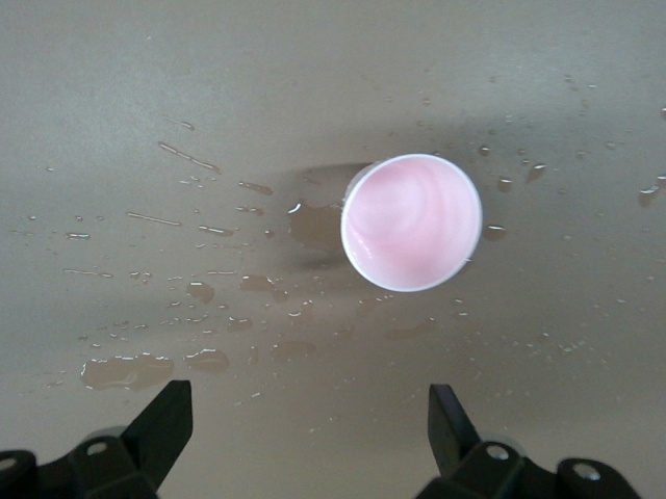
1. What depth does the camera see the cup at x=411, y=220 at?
29.7 cm, roughly.
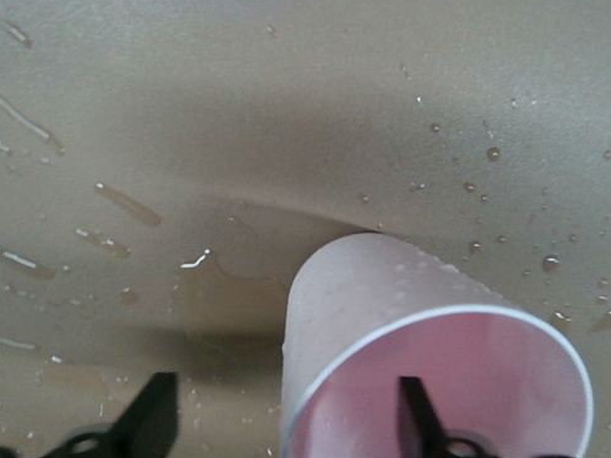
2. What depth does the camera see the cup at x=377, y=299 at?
11.3 cm, roughly.
